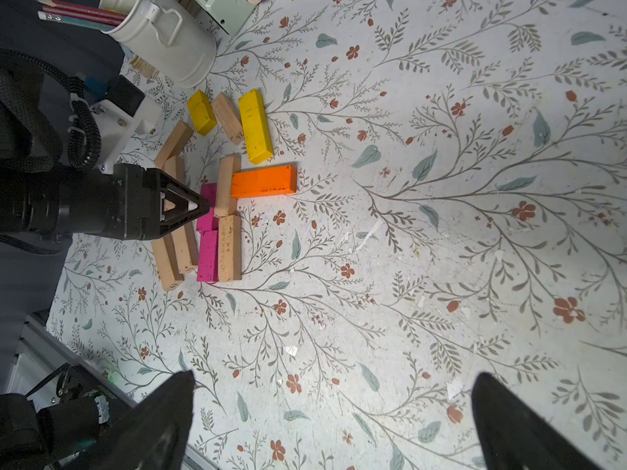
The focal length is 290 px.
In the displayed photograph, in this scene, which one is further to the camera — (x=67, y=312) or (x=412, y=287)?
(x=67, y=312)

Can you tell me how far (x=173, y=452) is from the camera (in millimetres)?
90

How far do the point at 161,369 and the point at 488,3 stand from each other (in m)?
0.55

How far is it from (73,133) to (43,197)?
6.2 cm

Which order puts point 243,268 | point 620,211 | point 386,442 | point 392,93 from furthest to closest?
point 243,268 > point 392,93 > point 386,442 > point 620,211

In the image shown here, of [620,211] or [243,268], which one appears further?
[243,268]

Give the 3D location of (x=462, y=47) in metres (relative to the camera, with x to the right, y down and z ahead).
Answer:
(0.147, -0.173, 0.266)

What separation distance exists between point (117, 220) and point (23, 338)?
0.53 metres

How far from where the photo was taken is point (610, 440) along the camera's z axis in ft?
0.60

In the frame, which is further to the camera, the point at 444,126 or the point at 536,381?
the point at 444,126

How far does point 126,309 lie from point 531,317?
1.699 ft

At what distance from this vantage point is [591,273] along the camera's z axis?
0.20 m

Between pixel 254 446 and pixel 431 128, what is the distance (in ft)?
1.18

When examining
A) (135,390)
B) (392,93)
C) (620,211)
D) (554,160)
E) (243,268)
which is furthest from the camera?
(135,390)

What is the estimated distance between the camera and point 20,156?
0.678ft

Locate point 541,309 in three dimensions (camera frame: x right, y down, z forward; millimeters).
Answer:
(178, 54, 210)

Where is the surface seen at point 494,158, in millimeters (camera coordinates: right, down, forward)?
(161, -63, 239)

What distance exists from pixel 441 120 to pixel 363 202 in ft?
0.35

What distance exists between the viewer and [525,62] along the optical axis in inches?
9.32

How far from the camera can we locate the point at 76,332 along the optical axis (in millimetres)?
511

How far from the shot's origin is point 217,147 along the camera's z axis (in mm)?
415

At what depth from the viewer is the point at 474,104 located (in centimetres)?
25.3

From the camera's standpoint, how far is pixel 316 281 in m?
0.31
